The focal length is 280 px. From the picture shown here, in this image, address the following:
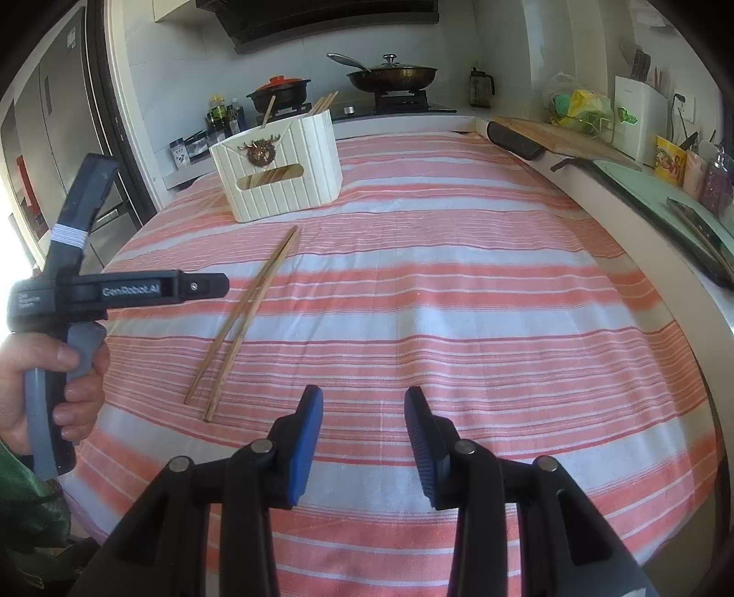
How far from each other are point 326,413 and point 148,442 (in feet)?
0.457

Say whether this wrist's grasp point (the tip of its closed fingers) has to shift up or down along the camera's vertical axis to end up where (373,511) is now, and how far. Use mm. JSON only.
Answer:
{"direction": "down", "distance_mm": 56}

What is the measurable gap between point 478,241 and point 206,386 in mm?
269

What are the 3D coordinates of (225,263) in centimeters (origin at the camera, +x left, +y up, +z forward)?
(15.7, 6.2, 29.3)

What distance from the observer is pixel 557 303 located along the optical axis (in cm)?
18.5

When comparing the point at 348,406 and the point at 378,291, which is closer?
the point at 348,406

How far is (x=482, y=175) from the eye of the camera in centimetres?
37.4

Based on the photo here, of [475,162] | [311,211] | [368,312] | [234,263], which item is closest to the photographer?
[368,312]

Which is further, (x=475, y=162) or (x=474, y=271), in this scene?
(x=475, y=162)

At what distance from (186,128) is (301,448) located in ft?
4.216

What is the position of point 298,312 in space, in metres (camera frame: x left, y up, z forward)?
(0.050, 0.004, 0.219)

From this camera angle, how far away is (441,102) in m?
0.972

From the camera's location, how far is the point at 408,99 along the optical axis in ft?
2.440

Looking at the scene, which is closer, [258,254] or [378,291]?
[378,291]

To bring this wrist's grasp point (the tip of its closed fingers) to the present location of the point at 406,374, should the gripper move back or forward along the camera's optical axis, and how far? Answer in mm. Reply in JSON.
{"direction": "forward", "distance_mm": 38}

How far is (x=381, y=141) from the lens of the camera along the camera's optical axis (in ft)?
1.981

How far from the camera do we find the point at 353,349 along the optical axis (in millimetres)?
187

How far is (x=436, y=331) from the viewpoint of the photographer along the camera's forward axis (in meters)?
0.185

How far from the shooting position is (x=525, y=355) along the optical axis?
0.527ft

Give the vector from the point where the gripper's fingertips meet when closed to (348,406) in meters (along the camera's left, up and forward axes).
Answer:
(0.009, -0.015, 0.028)

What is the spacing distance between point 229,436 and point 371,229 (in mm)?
238

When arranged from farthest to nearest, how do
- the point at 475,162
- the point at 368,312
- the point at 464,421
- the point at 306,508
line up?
the point at 475,162 > the point at 368,312 > the point at 464,421 > the point at 306,508

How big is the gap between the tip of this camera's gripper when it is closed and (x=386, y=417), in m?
0.030

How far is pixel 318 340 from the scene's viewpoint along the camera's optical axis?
0.644 ft

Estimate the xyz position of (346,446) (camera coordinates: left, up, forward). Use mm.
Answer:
(8, -69, 140)

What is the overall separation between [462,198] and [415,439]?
0.320 meters

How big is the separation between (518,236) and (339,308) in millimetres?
198
